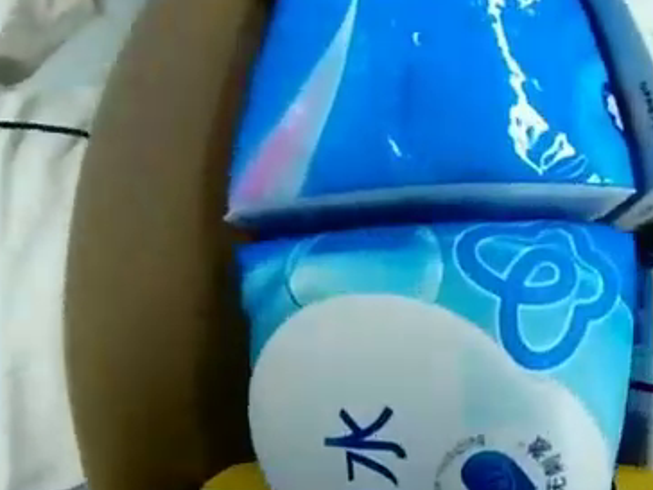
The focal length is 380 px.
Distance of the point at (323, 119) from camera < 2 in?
No
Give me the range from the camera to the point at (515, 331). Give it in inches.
2.4 in
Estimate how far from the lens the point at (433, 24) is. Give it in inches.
3.1 in
